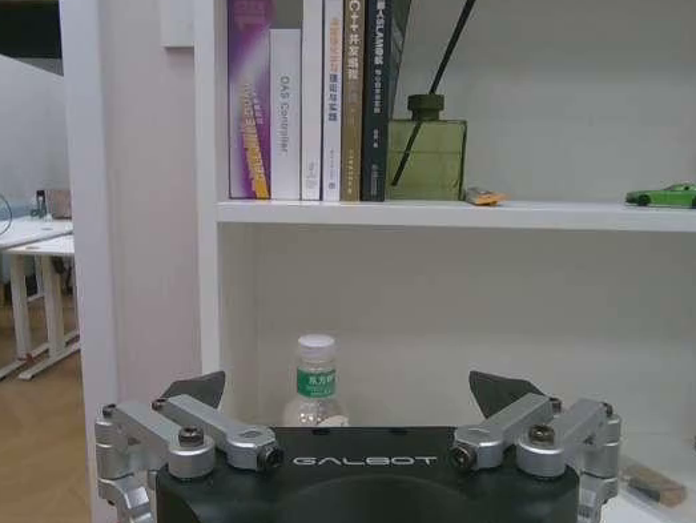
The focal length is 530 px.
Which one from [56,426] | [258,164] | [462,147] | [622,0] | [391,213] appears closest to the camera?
[391,213]

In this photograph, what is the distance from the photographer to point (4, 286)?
3974 millimetres

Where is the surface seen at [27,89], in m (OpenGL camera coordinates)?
(-2.719, 1.458, -4.292)

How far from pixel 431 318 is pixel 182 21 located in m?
0.530

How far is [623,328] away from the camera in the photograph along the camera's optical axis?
772 millimetres

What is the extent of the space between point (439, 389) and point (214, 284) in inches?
16.50

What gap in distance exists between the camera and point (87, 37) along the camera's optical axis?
2.245 ft

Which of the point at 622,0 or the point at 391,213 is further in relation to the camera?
the point at 622,0

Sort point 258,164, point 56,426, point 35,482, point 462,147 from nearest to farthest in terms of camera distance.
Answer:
point 258,164 → point 462,147 → point 35,482 → point 56,426

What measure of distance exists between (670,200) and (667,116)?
0.228 m

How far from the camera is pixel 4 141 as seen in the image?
4.070 meters

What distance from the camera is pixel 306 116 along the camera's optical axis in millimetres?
526

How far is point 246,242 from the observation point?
25.93 inches

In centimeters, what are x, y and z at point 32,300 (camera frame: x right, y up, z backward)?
(-231.0, -28.3, -371.6)

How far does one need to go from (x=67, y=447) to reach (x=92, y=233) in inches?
68.35

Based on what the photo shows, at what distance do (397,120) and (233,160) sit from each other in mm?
190

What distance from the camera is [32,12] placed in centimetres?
469.4

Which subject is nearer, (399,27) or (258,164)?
(258,164)

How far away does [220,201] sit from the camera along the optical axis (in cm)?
49.9

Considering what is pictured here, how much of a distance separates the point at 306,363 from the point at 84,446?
6.411 feet

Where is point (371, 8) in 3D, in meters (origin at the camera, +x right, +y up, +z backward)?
(0.023, 0.245, -0.510)

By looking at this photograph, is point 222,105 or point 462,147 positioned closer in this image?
point 222,105

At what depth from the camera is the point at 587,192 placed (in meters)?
0.735
